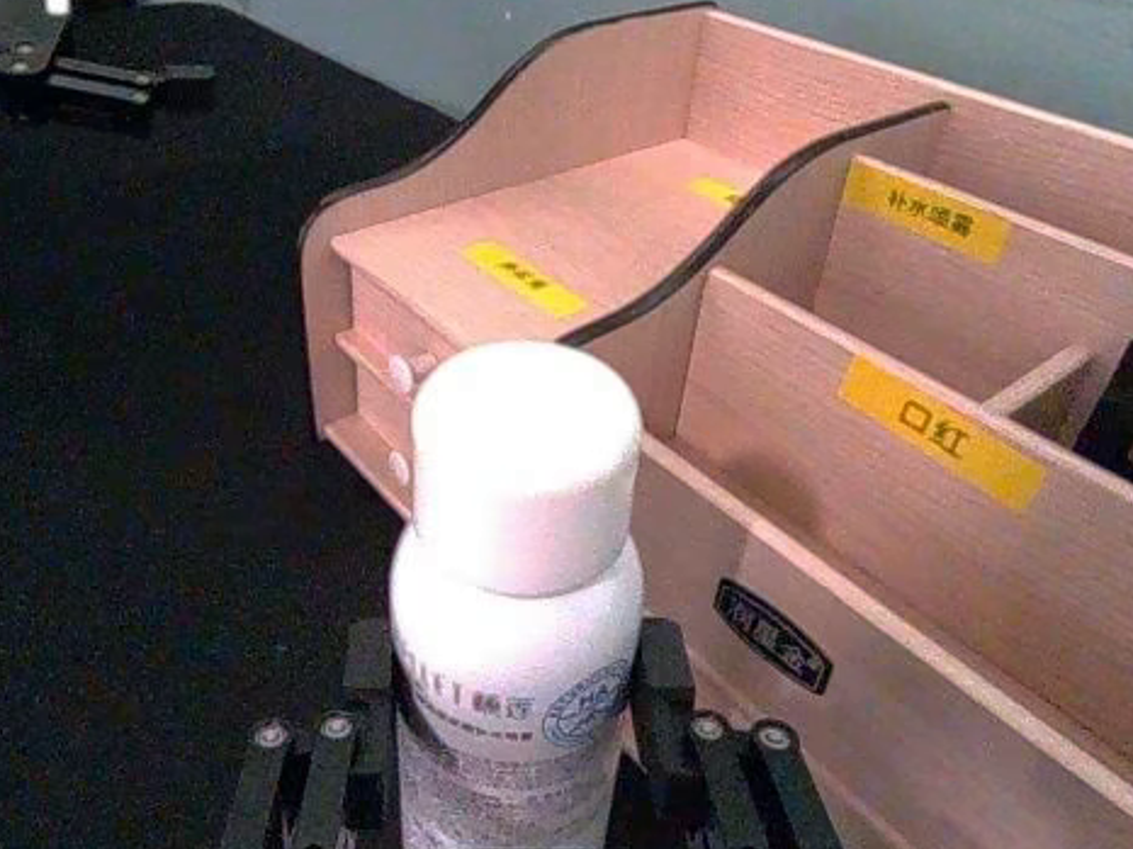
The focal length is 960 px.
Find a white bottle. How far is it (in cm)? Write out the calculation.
Pixel: (516, 577)
Edges: (390, 603), (640, 603)
Apparent size = 640 - 390 = 250 px
Actual size ≈ 3.7 cm
Depth = focal length × actual size / apparent size = 960 × 3.7 / 250 = 14.2 cm
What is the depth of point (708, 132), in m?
0.40
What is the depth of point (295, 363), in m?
0.41
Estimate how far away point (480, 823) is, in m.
0.15
